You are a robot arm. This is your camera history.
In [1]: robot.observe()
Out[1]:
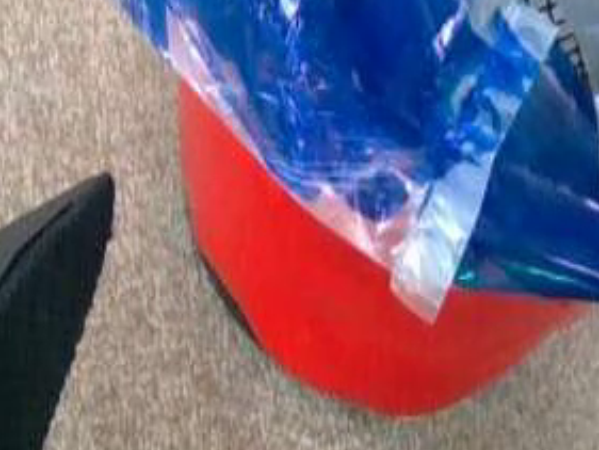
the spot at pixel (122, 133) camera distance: 317 mm
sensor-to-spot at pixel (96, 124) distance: 316 mm
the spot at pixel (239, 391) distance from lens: 284 mm
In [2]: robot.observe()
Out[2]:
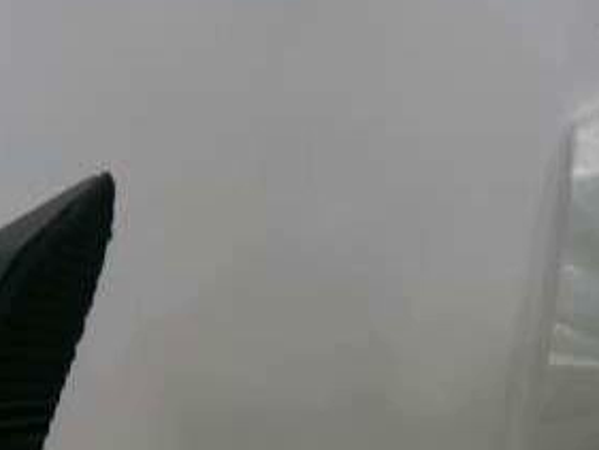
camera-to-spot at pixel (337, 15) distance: 399 mm
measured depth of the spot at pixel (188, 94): 406 mm
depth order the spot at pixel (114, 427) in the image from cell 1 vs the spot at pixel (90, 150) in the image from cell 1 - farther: The spot at pixel (90, 150) in the image from cell 1
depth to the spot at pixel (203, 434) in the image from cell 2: 448 mm
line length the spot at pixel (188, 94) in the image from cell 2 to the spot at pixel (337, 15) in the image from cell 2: 94 mm
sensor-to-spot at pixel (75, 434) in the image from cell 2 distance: 446 mm
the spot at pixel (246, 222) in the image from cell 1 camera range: 241 mm
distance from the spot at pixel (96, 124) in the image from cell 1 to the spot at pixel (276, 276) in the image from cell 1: 118 mm
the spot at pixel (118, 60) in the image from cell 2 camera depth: 400 mm
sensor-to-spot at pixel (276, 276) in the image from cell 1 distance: 246 mm
